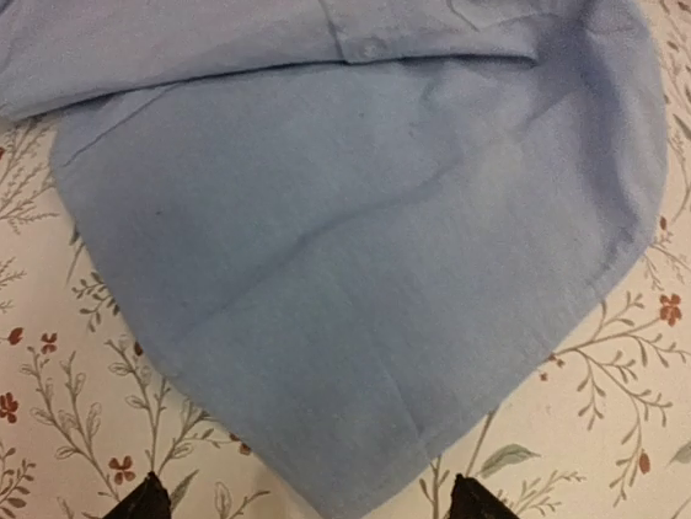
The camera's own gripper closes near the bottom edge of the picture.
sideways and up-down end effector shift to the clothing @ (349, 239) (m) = 0.017 to the right; 0.030 up
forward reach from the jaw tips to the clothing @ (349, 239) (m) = 0.108
